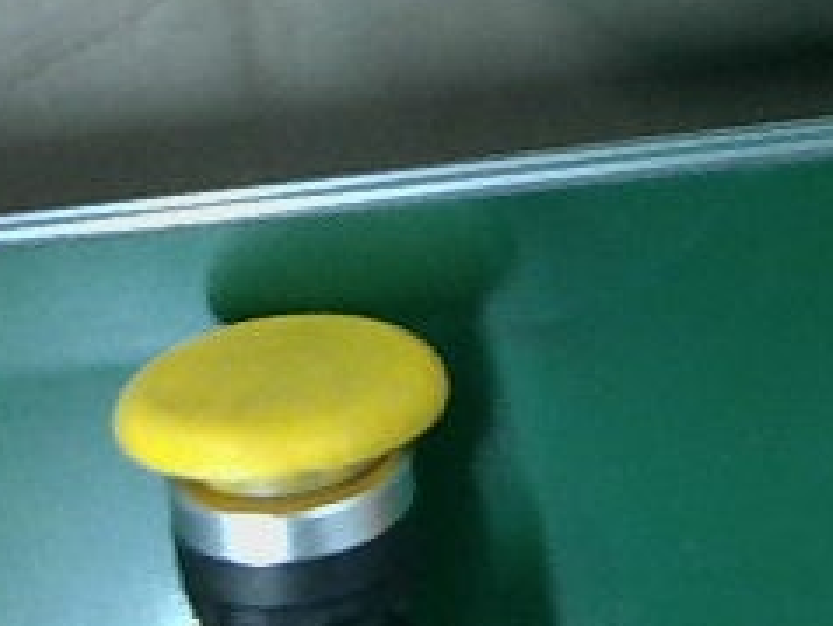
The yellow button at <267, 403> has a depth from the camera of 194mm.
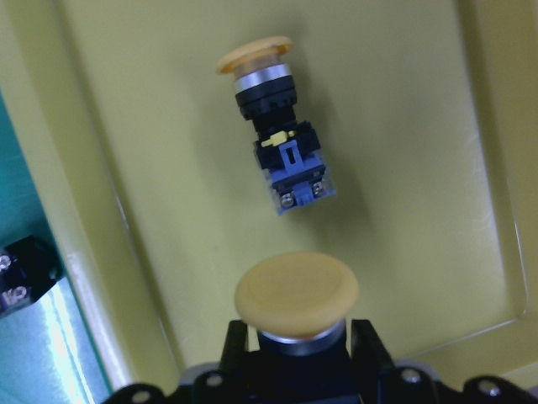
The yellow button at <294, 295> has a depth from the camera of 134mm.
